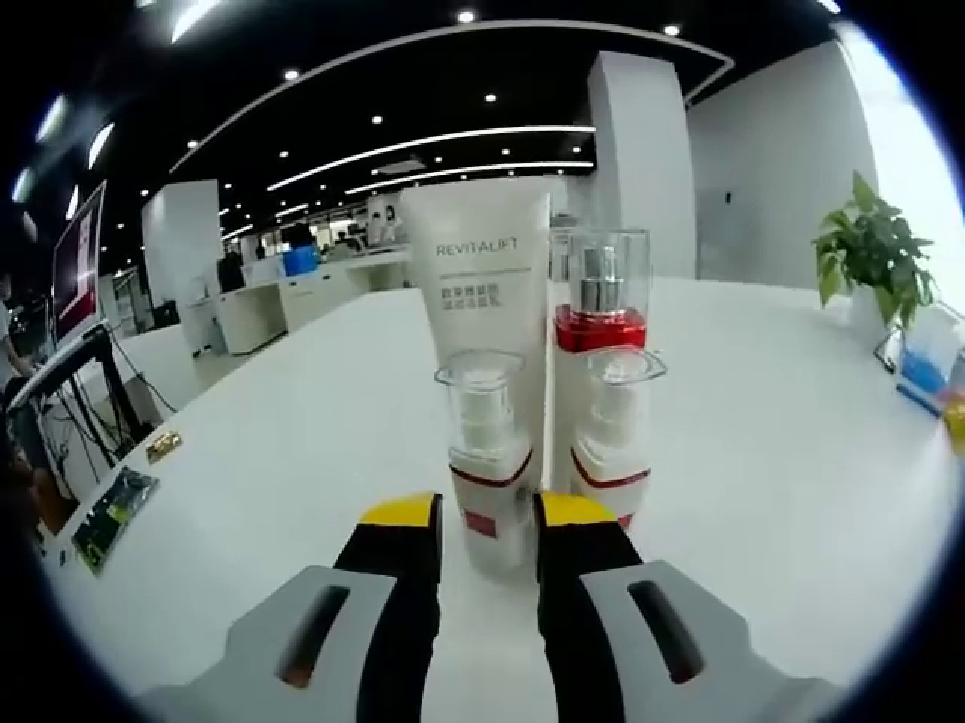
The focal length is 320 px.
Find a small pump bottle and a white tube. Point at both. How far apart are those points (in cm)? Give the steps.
Small pump bottle: at (490, 451), depth ≈ 10.7 cm
White tube: at (477, 232), depth ≈ 11.3 cm
Gap across the image ≈ 7.9 cm
Depth gap = 11.3 − 10.7 = 0.6 cm
Straight-line distance = √(gap across the image² + depth gap²) = √(7.9² + 0.6²) = 7.9 cm
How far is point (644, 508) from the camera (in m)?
0.17
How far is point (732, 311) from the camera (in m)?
0.53
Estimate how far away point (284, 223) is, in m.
4.63
